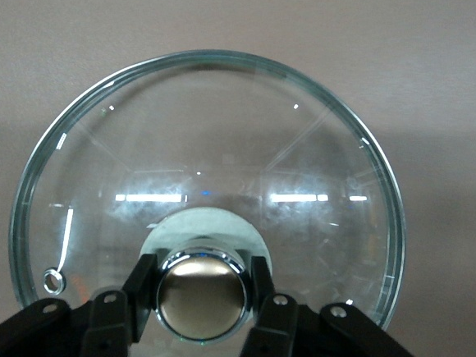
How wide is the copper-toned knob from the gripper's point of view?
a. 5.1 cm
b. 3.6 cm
b
